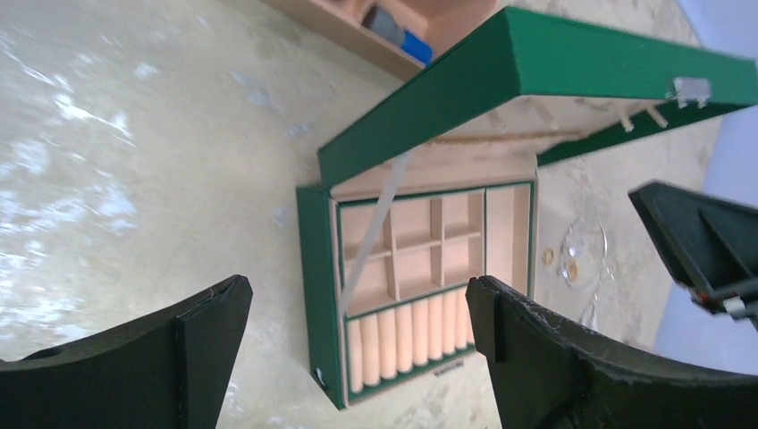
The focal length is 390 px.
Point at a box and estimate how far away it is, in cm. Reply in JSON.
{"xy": [551, 88], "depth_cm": 13.0}
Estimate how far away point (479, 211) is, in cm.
34.9
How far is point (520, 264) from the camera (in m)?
0.394
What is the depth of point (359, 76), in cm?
32.7
